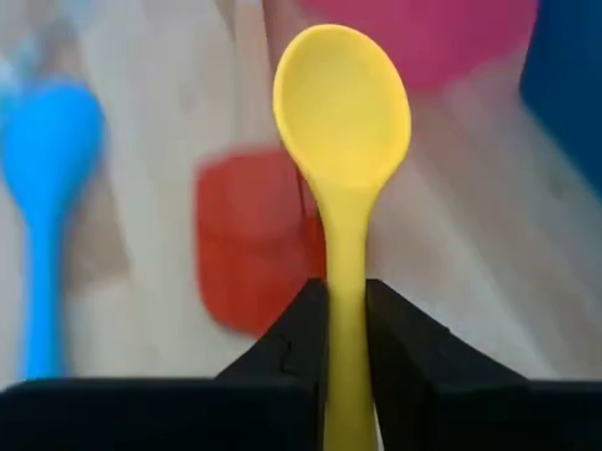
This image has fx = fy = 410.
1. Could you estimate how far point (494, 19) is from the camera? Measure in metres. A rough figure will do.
0.23 m.
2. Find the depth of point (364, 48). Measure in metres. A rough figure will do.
0.12 m.
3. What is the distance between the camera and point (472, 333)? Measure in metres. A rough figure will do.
0.15 m.
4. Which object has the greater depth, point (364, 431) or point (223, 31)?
Point (223, 31).
